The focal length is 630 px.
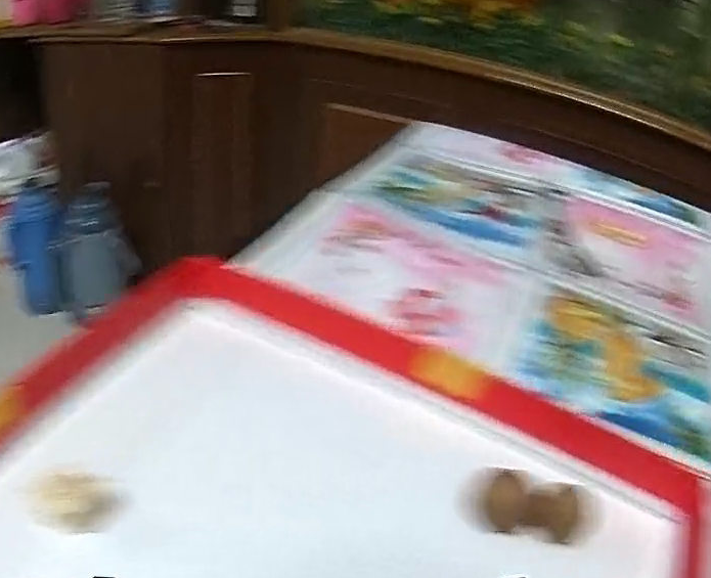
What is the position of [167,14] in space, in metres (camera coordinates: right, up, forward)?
(-0.425, 0.674, 1.367)

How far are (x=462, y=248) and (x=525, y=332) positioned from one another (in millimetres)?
92

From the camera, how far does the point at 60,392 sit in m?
0.225

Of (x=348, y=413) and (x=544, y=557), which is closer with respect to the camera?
(x=544, y=557)

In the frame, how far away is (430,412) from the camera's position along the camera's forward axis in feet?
0.865

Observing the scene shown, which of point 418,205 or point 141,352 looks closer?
point 141,352

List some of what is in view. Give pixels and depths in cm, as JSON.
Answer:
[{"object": "red-rimmed white tray", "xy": [318, 312], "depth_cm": 27.9}]

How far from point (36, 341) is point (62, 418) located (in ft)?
4.535

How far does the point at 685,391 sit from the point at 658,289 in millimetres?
121

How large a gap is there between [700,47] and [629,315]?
0.989 metres

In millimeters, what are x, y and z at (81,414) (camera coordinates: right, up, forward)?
(-108, -47, 229)

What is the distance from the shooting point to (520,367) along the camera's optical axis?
31.7 cm

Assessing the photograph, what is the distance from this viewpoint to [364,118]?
4.294ft

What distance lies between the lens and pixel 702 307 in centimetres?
41.3

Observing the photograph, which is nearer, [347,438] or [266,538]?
[266,538]

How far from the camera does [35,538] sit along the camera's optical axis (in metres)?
0.178

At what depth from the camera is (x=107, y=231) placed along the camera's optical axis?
54.67 inches

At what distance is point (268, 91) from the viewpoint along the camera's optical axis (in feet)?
4.451
